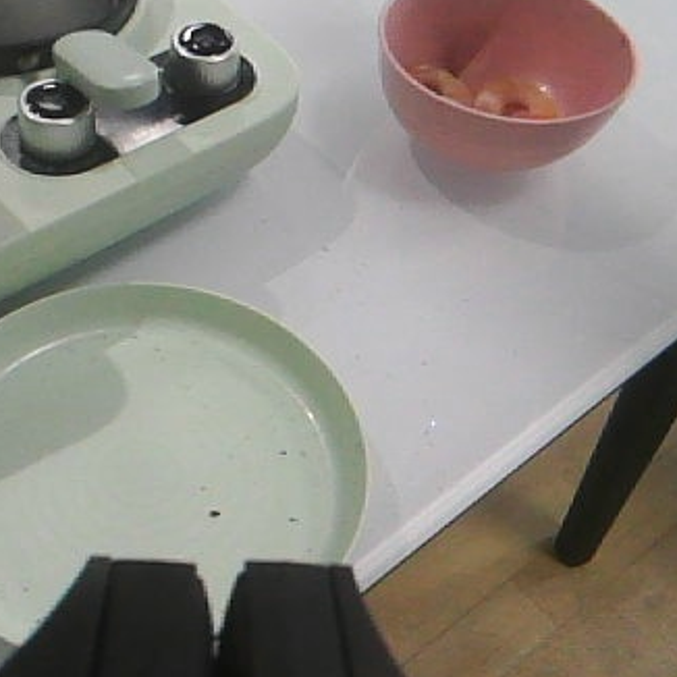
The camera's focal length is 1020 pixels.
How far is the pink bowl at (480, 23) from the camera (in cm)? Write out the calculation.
Actual size ≈ 13.0 cm
Edge pixels: (383, 70), (634, 70)
Size in pixels = 634 - 383 = 251 px
Distance from the camera = focal length * actual size / size in pixels = 1020 * 13.0 / 251 = 52.8 cm
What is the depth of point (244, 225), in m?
0.522
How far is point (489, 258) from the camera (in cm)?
51.8
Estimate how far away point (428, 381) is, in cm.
46.8
